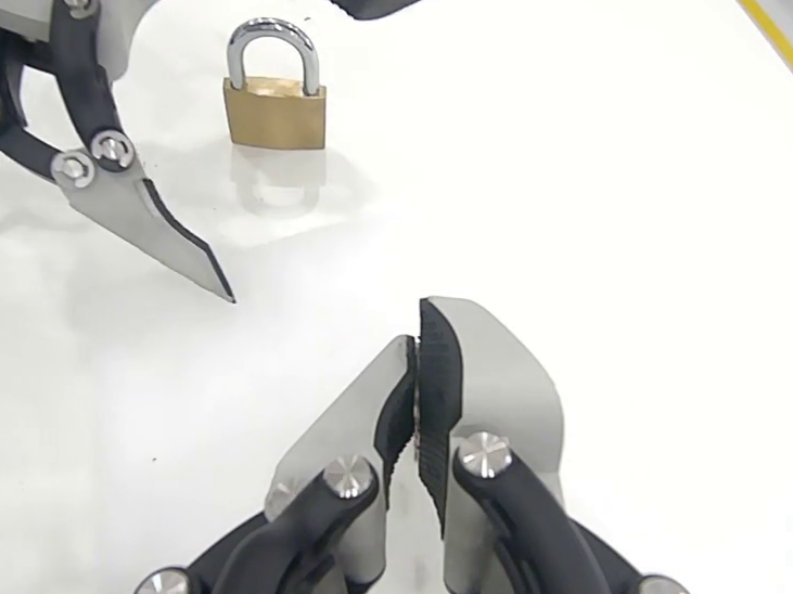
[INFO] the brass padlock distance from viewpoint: 9 in
